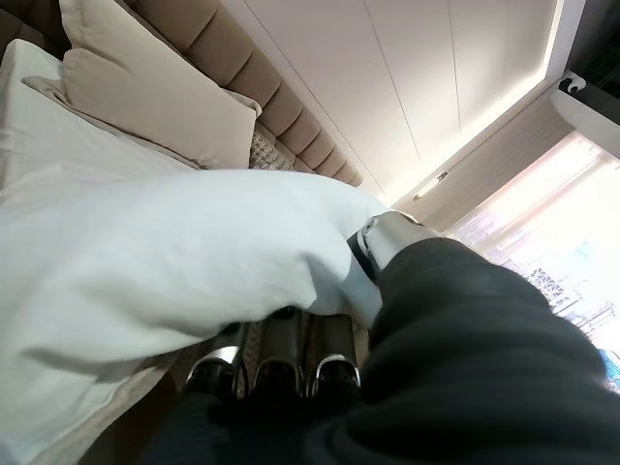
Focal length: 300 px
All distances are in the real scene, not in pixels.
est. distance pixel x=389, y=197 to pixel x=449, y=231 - 84 centimetres.
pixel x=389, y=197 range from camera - 303 centimetres.
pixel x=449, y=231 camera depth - 328 centimetres.
